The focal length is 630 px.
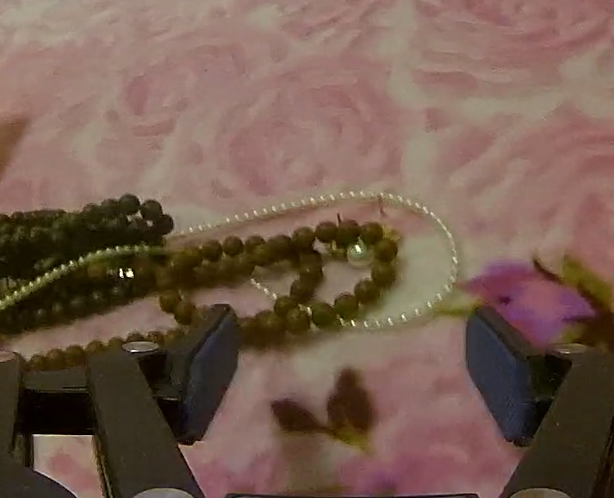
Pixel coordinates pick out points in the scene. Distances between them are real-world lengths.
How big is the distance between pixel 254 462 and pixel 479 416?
0.203 ft

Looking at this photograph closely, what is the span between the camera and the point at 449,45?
281 millimetres

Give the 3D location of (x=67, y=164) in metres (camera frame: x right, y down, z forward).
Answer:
(-0.117, -0.038, 0.297)

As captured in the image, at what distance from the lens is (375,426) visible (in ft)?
0.557

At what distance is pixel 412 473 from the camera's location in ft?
0.516

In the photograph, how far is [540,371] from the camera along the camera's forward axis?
0.094 meters

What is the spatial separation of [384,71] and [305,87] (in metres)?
0.037

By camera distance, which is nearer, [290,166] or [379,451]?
[379,451]

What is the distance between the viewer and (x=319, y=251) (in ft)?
0.703

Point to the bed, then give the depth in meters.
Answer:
[525,18], 0.279 meters

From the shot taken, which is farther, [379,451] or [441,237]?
[441,237]

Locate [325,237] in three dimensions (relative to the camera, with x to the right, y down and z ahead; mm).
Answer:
(6, -4, 208)

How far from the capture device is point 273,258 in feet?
0.702

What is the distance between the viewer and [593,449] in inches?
2.66

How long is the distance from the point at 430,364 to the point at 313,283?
4.9 cm

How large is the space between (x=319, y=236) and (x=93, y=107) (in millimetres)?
184

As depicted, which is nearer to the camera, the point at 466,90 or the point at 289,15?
the point at 466,90

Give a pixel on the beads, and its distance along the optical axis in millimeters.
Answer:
[146, 267], 226 millimeters

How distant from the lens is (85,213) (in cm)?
22.3
